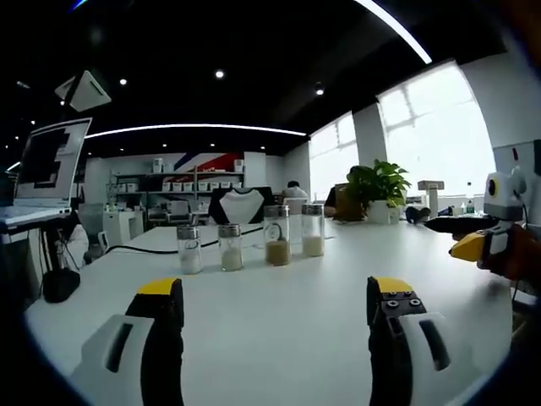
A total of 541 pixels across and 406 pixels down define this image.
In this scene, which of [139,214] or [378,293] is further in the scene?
[139,214]

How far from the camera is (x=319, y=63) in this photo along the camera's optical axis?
2062mm

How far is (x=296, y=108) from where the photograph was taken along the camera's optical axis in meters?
3.472

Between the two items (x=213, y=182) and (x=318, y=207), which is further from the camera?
(x=213, y=182)

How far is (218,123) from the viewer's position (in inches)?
136.04

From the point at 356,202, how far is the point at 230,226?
0.898 metres

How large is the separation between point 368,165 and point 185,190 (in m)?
4.508

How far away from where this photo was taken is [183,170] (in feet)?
15.487

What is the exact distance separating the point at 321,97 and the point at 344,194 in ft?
9.298

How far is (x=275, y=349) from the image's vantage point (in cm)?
11.6

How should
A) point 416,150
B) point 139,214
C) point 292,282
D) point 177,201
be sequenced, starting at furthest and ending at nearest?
1. point 177,201
2. point 139,214
3. point 416,150
4. point 292,282

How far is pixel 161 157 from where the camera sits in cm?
448.8

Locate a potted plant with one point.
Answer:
[378, 190]

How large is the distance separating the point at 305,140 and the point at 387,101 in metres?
2.691

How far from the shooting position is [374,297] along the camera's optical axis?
76mm

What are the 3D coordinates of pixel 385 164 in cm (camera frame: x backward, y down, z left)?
(-84.9, -21.1, -61.5)

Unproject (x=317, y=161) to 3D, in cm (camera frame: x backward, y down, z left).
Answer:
(-426.3, -101.6, -101.5)

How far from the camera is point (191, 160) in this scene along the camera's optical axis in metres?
4.855
